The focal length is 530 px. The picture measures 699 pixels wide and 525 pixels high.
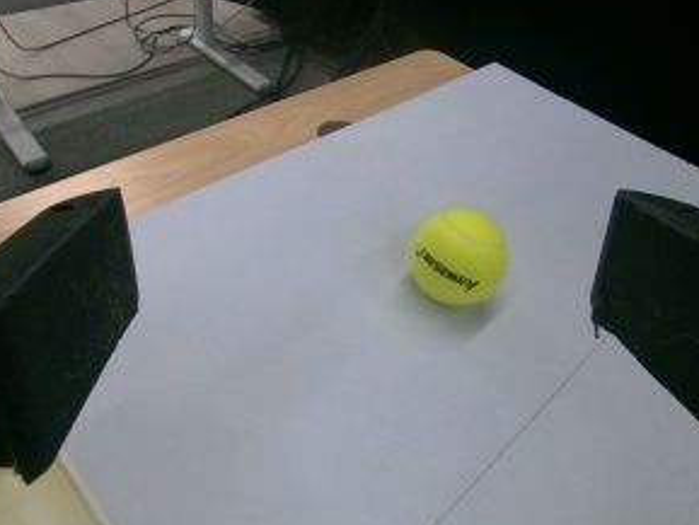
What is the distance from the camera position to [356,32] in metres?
1.799

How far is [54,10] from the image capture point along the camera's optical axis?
83.31 inches

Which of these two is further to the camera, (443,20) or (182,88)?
(182,88)

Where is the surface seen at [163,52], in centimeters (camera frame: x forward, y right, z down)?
(198.8, -71.9, -81.2)

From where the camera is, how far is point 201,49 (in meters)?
1.983

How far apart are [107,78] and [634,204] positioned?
2042mm

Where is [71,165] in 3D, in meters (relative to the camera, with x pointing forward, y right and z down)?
(1.462, -0.794, -0.276)

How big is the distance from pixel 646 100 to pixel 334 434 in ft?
3.540

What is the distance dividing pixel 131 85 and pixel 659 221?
198.7 centimetres

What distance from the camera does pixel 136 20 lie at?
84.10 inches

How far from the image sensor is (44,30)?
6.534 ft

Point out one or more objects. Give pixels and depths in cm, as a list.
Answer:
- ball (458, 255): 33.8 cm

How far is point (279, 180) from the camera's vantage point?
1.489 feet

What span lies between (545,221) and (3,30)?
2.271 meters

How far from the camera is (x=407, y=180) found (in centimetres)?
47.8

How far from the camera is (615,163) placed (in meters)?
0.545

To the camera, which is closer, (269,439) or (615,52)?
(269,439)

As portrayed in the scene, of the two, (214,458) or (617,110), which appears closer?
(214,458)
